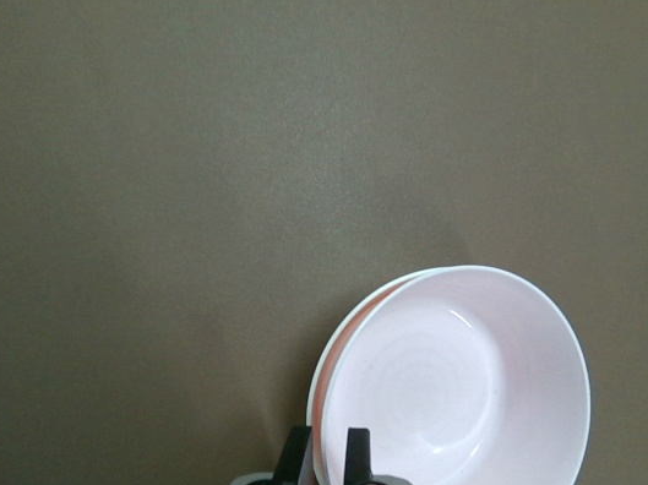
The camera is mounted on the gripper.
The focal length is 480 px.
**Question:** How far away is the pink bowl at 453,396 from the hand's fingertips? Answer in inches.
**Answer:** 3.2 inches.

